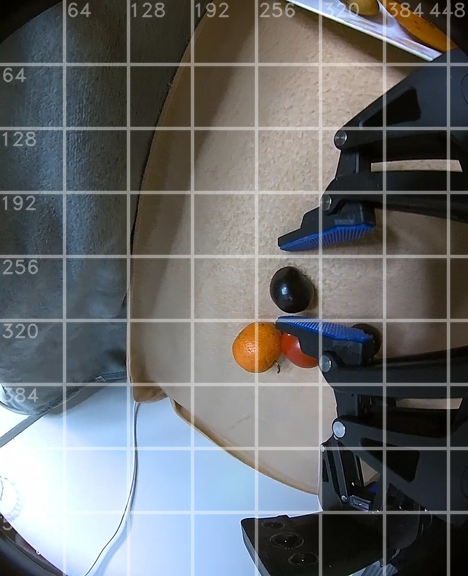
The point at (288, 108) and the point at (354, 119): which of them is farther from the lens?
point at (288, 108)
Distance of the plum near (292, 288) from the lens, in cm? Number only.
11.8
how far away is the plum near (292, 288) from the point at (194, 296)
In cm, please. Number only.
8.8
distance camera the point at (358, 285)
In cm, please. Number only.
11.2
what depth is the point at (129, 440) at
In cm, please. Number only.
22.9
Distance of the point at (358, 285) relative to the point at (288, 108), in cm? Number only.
10.8
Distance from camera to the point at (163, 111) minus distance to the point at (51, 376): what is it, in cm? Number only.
-7.4
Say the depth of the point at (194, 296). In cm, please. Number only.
17.9
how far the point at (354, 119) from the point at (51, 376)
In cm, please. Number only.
32.1
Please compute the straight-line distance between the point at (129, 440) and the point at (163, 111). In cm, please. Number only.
36.0
